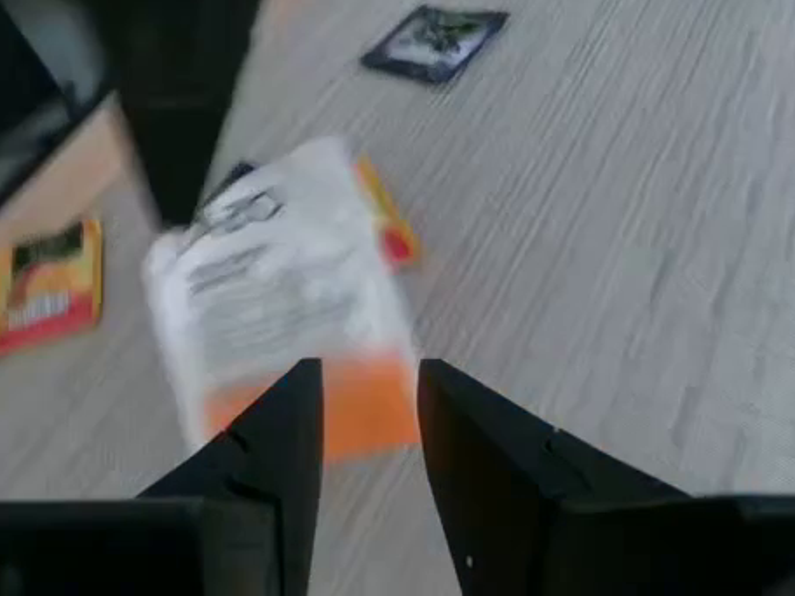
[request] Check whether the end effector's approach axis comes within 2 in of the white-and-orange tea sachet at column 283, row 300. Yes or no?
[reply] Yes.
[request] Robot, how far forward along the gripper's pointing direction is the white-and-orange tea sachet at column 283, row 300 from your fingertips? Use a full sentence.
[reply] The along-axis distance from the fingertips to the white-and-orange tea sachet at column 283, row 300 works out to 1.7 in.
